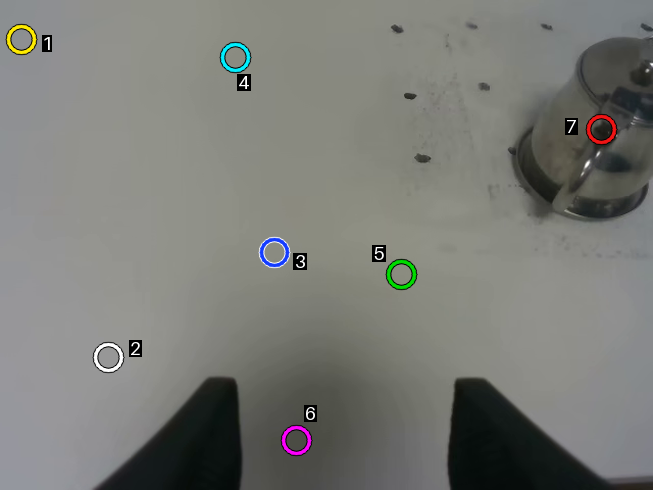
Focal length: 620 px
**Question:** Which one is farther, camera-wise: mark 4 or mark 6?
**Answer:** Mark 4.

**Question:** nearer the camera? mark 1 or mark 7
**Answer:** Mark 7.

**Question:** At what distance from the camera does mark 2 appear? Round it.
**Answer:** 35 centimetres.

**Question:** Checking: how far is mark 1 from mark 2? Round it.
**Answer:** 28 centimetres.

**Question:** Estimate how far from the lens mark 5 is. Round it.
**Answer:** 39 centimetres.

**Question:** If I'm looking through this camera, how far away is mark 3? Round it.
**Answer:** 39 centimetres.

